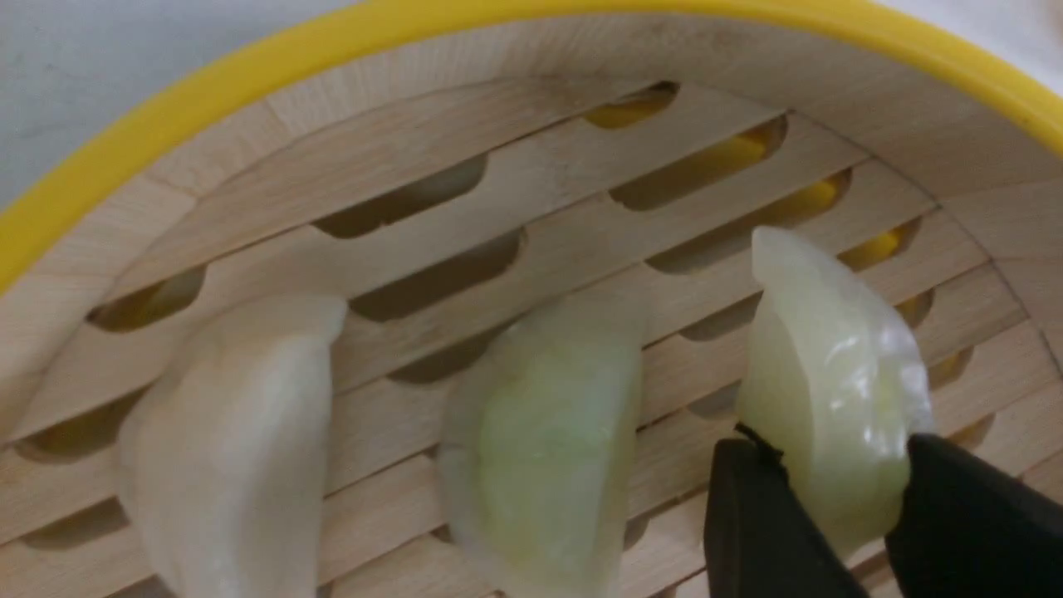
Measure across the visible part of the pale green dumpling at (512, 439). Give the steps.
Actual size ≈ 3.2 cm
Edge pixels: (443, 431), (632, 455)
Size in pixels = √((632 − 443)² + (455 − 431)²) = 191 px
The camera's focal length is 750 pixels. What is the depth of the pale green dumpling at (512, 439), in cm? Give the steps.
Depth = focal length × actual size / size in pixels = 750 × 3.2 / 191 = 12.6 cm
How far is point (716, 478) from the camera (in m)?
0.11
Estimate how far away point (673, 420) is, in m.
0.14
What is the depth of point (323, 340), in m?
0.11
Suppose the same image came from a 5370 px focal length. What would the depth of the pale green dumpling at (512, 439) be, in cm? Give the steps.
Depth = focal length × actual size / size in pixels = 5370 × 3.2 / 191 = 90.0 cm
